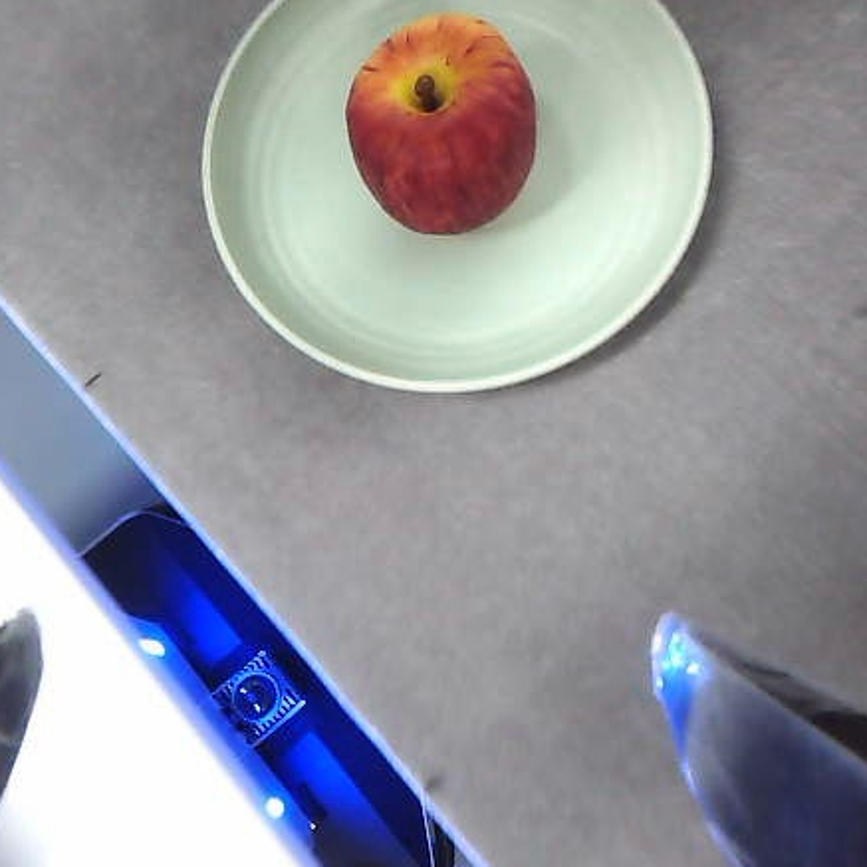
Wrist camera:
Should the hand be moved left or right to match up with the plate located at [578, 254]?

I'm going with right.

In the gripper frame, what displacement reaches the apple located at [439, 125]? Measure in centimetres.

Move the gripper 3.0 centimetres right, 7.0 centimetres up and 21.5 centimetres forward.

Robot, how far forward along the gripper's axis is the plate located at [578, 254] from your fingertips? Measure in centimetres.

Approximately 25.8 centimetres.

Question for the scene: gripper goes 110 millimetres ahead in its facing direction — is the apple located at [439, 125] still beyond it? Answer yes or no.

Yes

